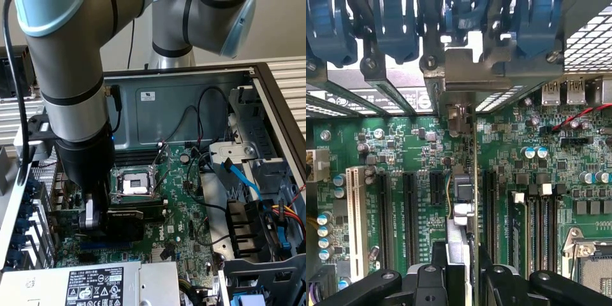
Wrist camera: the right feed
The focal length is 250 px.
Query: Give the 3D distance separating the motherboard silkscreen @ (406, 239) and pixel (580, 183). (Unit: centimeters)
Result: 14.4
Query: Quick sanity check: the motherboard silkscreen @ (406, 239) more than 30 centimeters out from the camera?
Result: No.
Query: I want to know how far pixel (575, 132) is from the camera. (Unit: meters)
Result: 0.200
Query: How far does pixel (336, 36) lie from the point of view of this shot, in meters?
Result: 0.070
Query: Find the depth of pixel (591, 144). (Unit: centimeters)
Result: 20.3
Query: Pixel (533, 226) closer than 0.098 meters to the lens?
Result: No.
